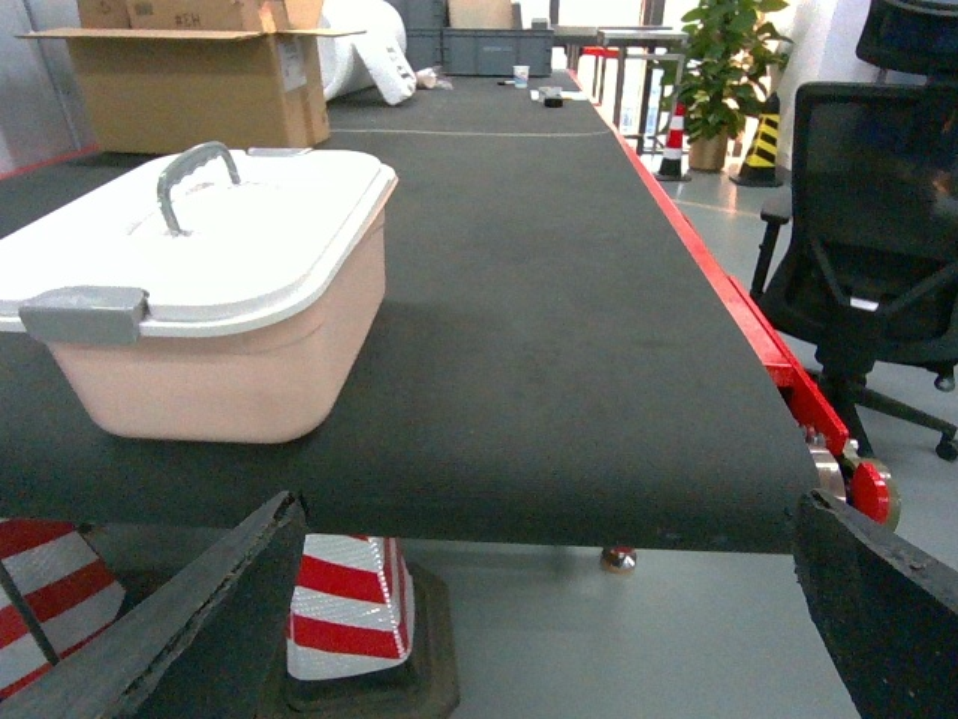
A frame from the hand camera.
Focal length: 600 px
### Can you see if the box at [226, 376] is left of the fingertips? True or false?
true

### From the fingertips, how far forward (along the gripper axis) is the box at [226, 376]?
Approximately 279 millimeters.

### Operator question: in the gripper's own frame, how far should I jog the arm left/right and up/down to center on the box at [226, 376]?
Left: 196 millimeters, down: 141 millimeters.

